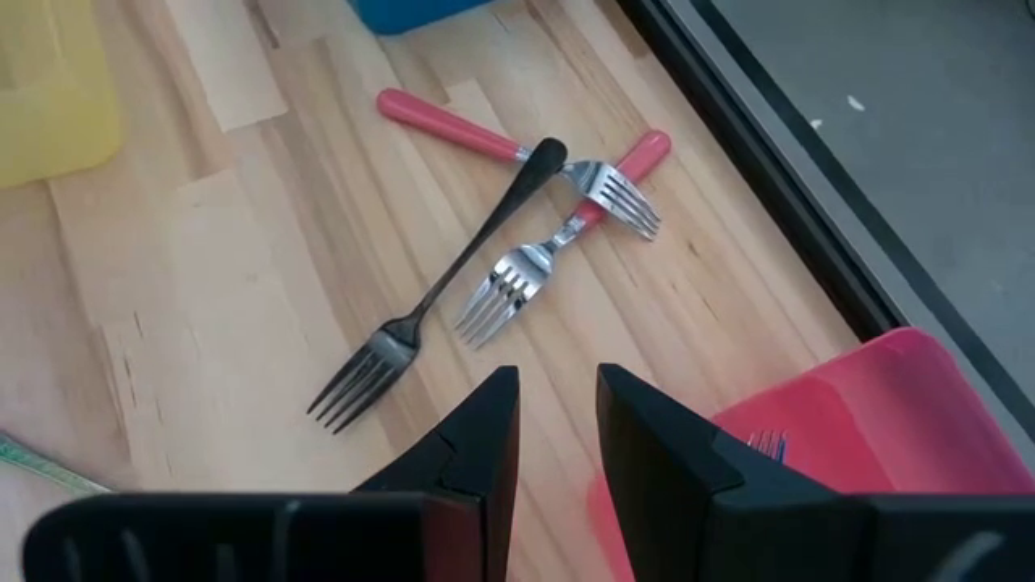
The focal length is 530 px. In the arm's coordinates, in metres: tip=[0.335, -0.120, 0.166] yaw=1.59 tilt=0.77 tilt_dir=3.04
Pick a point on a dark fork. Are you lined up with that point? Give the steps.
Dark fork: pixel (388, 348)
Spot straight below the gripper: (495, 462)
Error right in the picture ≈ -0.058 m
Error up in the picture ≈ 0.056 m
Picture right, in the arm's axes = (cos(yaw), sin(yaw)) = (cos(1.59), sin(1.59)) = (-0.019, 1.000)
Picture up, in the arm's axes = (-sin(yaw), cos(yaw)) = (-1.000, -0.019)
Move = error right × picture right + error up × picture up = -0.058 × (-0.019, 1.000) + 0.056 × (-1.000, -0.019) = (-0.055, -0.059) m
New position = tip + move = (0.335, -0.120) + (-0.055, -0.059) = (0.280, -0.179) m
Length of the move = √((-0.055)² + (-0.059)²) = 0.081 m
Lined up (within 0.02 m)? 0.081 ≥ 0.02, so no
